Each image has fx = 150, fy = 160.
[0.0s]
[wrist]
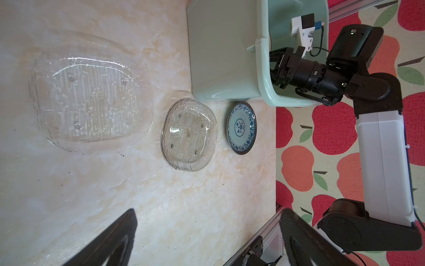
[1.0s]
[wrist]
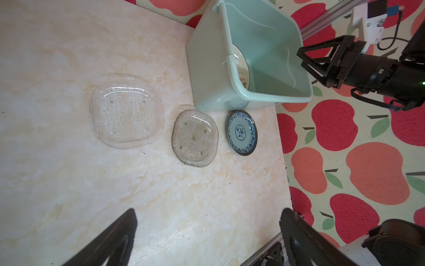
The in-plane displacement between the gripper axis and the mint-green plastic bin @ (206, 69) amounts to 1 mm left and 50 mm up.
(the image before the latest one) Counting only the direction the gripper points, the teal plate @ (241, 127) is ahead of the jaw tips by 362 mm.
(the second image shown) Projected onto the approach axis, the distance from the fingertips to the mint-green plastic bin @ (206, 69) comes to 323 mm.
